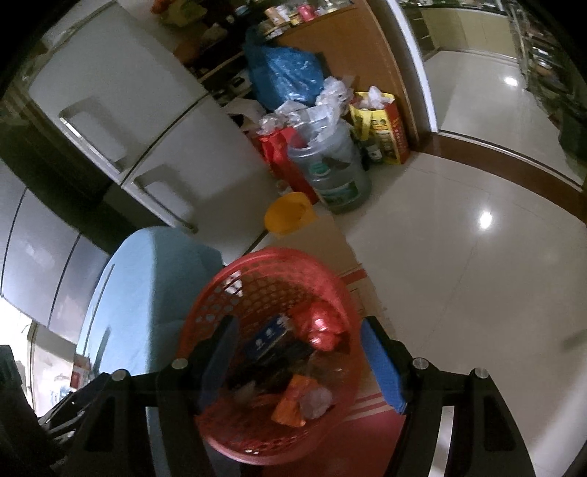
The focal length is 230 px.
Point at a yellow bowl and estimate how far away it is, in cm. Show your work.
Position in the image: (288, 215)
Opposite edges: (265, 227), (310, 201)
Span in pixels = √((310 − 265)² + (227 − 201)²) = 52 px
Actual span ≈ 19.5 cm
Distance from the camera = focal length × actual span / span in pixels = 230 × 19.5 / 52 = 86.2 cm
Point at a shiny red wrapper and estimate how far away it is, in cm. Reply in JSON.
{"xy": [323, 327], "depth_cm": 26.1}
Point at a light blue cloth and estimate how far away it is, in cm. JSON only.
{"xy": [147, 275], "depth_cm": 32.0}
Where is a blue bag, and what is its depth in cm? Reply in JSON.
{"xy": [283, 77], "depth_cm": 84.8}
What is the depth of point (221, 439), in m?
0.176
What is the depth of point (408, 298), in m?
0.686
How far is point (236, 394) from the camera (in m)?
0.254
